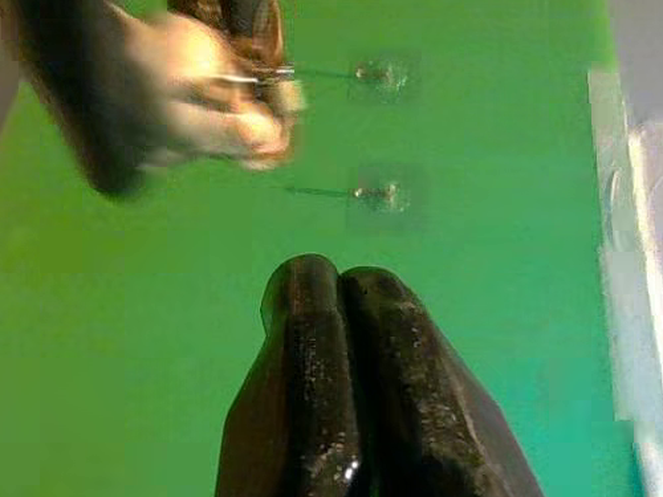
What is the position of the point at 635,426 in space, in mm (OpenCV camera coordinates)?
(180, 105, 329)

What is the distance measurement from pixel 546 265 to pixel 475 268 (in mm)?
48

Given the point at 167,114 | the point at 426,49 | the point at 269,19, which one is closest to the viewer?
the point at 167,114

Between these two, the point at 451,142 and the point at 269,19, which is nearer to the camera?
the point at 269,19

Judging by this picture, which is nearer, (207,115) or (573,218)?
(207,115)

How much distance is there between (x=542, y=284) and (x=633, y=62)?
0.685 feet

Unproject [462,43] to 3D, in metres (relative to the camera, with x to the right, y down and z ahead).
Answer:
(0.106, -0.168, 0.444)

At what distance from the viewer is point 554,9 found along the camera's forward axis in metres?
0.457

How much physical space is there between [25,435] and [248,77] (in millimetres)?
322

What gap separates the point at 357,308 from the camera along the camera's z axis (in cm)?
7.9

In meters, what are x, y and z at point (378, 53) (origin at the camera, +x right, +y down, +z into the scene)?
(0.038, -0.159, 0.439)

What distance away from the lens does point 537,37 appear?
44.6 centimetres

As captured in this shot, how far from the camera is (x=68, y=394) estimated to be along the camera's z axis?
342mm

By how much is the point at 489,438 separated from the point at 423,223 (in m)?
0.324

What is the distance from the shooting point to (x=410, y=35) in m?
0.447

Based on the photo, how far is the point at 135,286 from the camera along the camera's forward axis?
0.368 meters

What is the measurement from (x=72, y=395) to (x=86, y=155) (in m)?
0.292

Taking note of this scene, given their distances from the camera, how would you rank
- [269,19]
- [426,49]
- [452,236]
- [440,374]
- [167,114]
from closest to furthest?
[440,374] → [167,114] → [269,19] → [452,236] → [426,49]

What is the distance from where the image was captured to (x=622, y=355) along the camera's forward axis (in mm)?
345

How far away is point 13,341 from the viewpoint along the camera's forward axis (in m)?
0.358

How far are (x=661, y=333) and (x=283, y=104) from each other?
0.323 meters

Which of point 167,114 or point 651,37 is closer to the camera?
point 167,114

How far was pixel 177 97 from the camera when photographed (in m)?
0.102
